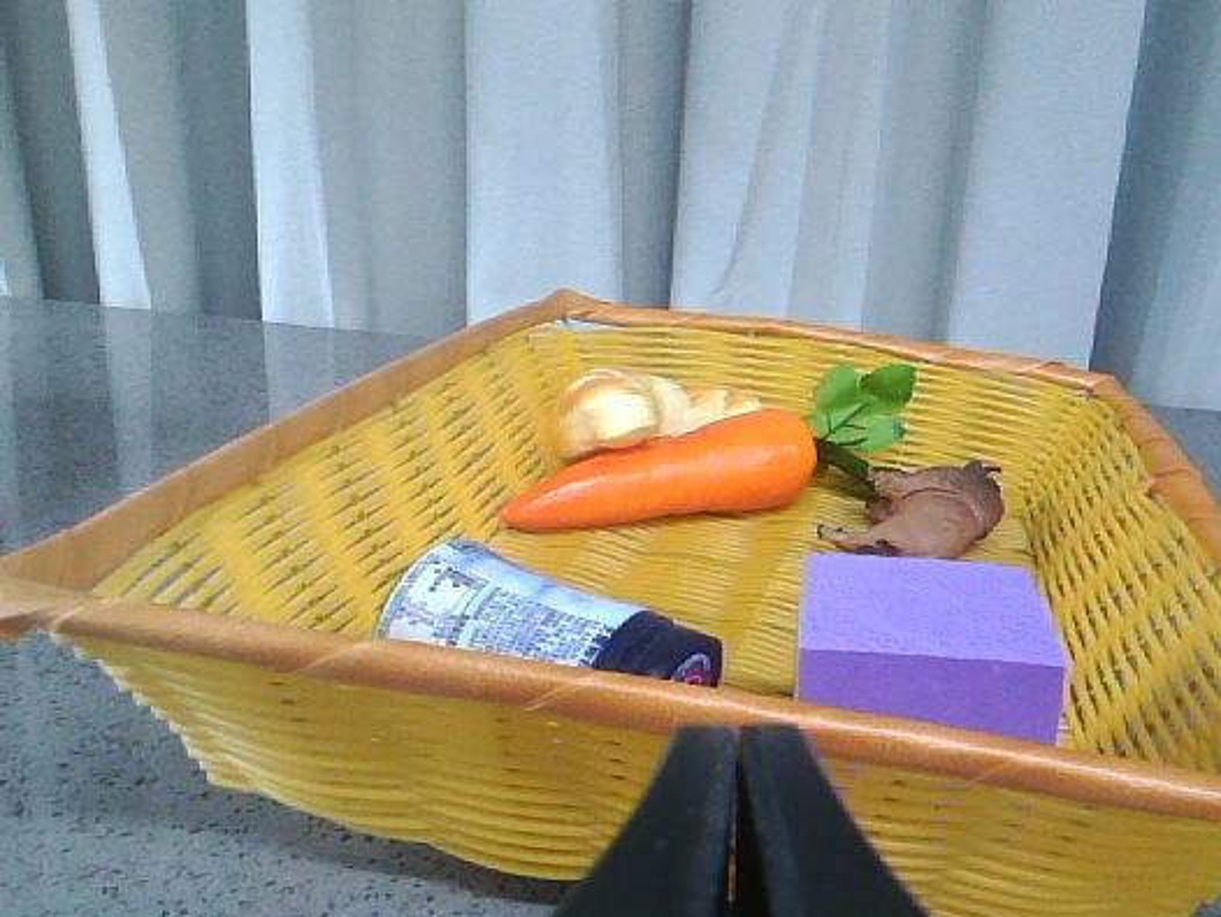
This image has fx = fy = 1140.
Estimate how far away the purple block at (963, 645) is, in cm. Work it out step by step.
True size ≈ 6.1 cm
Opposite edges: (800, 622), (1066, 660)
Size in the image = √((1066 - 800)² + (660 - 622)²) = 269 px
Distance from the camera = focal length × true size / size in the image = 1140 × 6.1 / 269 = 25.9 cm
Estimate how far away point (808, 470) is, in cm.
49.4
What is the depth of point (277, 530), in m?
0.325
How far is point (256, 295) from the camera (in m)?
0.764
